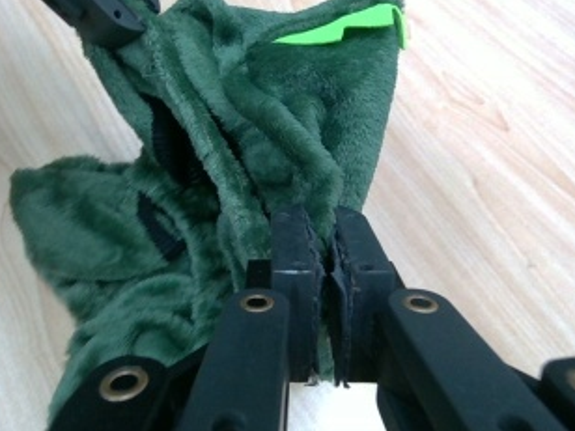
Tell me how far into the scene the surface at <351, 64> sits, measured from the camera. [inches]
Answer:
From the viewpoint of this photo, the surface at <351, 64> is 5.5 in away.
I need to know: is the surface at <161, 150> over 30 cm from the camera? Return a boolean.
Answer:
false
